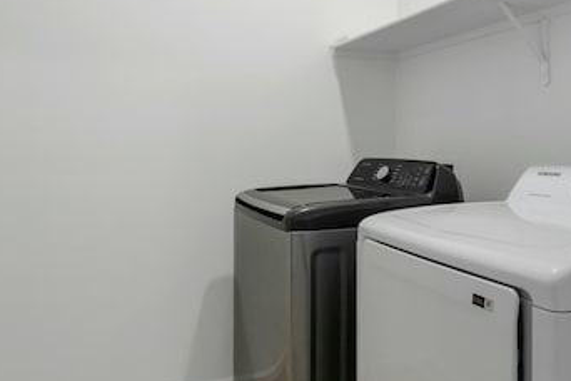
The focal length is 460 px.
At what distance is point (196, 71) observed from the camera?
199cm

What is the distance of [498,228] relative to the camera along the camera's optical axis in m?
1.02

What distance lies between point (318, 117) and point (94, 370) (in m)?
1.42

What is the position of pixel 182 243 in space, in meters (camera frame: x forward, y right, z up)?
(2.04, -0.43, -0.21)

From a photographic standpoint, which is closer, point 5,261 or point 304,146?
point 5,261

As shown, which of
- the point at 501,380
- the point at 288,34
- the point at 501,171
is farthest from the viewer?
the point at 288,34

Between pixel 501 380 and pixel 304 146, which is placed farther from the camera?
pixel 304 146

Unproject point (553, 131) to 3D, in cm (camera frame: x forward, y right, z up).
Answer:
(151, 92, 21)

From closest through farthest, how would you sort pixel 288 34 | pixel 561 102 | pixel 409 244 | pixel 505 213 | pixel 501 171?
pixel 409 244 → pixel 505 213 → pixel 561 102 → pixel 501 171 → pixel 288 34

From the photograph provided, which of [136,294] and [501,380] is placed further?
[136,294]

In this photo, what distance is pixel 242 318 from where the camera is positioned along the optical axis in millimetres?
1818

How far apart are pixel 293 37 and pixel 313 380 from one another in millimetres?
1459

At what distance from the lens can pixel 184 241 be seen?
2.04 meters

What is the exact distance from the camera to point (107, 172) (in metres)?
1.92

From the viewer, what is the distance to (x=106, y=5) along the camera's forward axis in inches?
72.8

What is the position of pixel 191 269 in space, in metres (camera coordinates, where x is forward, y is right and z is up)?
(2.06, -0.40, -0.33)

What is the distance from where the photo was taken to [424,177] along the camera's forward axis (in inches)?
61.5

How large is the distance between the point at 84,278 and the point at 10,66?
2.83 ft

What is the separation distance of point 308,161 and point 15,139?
1.20m

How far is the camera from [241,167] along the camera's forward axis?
6.87 feet

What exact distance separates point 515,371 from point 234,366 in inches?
53.9

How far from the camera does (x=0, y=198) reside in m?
1.79

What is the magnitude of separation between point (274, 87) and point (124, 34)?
2.22ft
